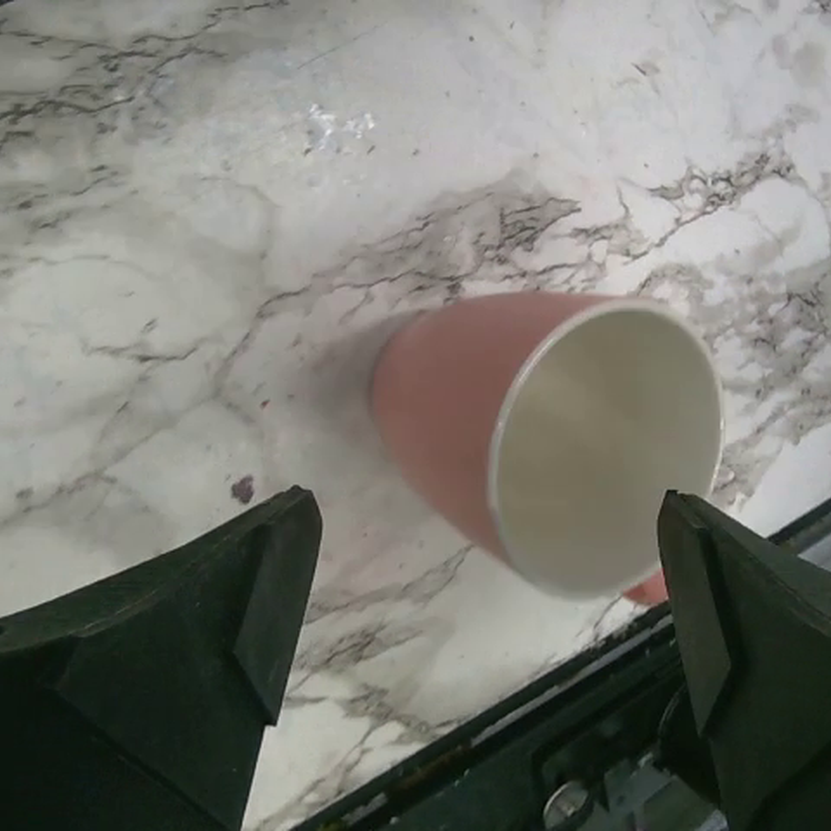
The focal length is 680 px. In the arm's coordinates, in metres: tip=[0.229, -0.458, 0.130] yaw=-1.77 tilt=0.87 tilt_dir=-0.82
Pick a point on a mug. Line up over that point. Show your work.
Mug: pixel (622, 402)
Spot straight below the gripper: (318, 425)
Error right in the picture ≈ 0.074 m
Error up in the picture ≈ 0.011 m
Picture right, in the arm's axes = (cos(yaw), sin(yaw)) = (cos(-1.77), sin(-1.77)) = (-0.198, -0.980)
Picture up, in the arm's axes = (-sin(yaw), cos(yaw)) = (0.980, -0.198)
Move = error right × picture right + error up × picture up = 0.074 × (-0.198, -0.980) + 0.011 × (0.980, -0.198) = (-0.004, -0.075) m
Target = tip + move = (0.229, -0.458) + (-0.004, -0.075) = (0.225, -0.533) m
Distance to move = √((-0.004)² + (-0.075)²) = 0.075 m
Lined up already (within 0.02 m)? 0.075 ≥ 0.02, so no
